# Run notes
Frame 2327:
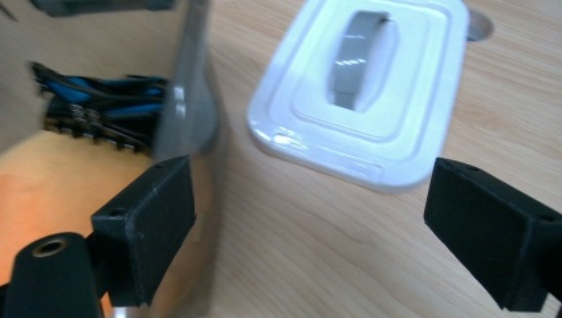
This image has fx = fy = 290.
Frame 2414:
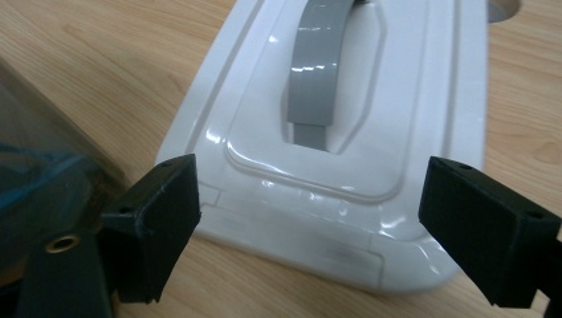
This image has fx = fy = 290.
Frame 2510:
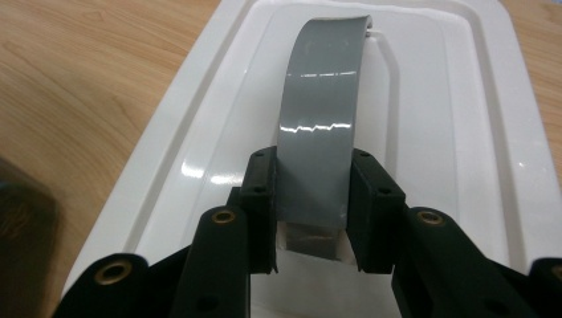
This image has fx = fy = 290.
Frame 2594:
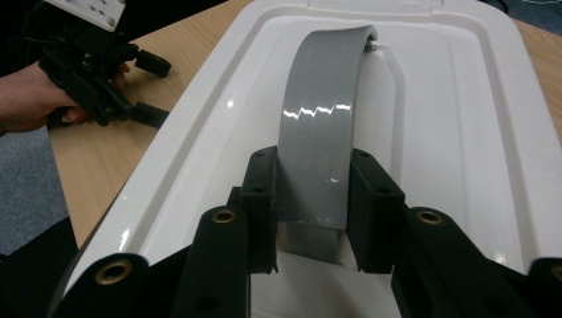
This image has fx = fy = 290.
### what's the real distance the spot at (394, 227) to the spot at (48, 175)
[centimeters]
137

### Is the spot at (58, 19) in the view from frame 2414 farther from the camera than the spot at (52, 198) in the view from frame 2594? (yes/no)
No

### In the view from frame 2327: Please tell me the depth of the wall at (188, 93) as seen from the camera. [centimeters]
13

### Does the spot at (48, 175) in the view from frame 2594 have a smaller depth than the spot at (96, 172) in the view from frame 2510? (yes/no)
No

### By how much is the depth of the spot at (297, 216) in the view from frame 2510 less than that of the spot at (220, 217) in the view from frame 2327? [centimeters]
13

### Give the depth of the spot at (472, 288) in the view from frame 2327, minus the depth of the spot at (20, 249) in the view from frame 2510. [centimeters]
4

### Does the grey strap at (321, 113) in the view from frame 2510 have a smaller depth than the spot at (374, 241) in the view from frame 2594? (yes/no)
No

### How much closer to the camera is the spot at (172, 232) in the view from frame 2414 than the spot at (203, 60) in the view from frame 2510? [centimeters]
13

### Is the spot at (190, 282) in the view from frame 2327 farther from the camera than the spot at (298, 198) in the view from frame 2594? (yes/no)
Yes

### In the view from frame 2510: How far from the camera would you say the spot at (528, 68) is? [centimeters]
20

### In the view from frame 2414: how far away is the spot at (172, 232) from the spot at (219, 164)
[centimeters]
8

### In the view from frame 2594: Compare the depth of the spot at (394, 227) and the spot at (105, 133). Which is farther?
spot at (105, 133)

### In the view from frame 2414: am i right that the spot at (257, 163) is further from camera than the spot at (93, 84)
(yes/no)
No

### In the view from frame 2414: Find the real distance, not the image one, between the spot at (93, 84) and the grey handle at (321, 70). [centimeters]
17

